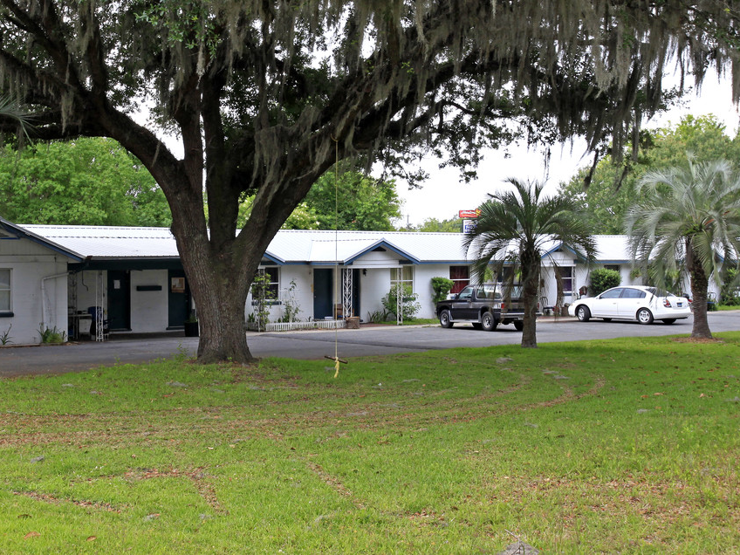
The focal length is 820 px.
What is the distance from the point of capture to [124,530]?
4.96m

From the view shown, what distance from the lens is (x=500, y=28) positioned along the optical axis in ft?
34.9

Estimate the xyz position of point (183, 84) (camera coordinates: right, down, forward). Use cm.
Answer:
(-283, -293, 1232)

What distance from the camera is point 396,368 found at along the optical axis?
14192 mm

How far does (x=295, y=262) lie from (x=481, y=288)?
20.2 ft

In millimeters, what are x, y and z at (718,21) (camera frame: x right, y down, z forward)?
(4443, -3278, 10882)

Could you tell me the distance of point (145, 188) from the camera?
137ft

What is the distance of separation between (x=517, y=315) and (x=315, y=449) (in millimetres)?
18469

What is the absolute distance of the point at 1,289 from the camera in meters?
19.7

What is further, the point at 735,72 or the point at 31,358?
the point at 31,358

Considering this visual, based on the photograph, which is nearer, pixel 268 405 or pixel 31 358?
pixel 268 405

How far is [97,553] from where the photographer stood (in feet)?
14.8

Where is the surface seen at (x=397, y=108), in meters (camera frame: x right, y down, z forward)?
(0.42, -2.66, 13.05)

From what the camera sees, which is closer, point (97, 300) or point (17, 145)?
point (17, 145)

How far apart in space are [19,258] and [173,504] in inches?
637

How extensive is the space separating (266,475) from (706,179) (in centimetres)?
1690

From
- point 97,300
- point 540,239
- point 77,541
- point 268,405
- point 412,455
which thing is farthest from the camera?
point 97,300

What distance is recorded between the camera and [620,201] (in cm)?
6026

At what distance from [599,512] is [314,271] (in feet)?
74.7

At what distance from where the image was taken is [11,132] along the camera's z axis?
504 inches

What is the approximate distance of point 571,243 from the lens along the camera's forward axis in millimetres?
17688

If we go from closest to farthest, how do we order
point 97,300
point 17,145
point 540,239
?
point 17,145, point 540,239, point 97,300

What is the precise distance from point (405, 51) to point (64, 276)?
41.1 ft
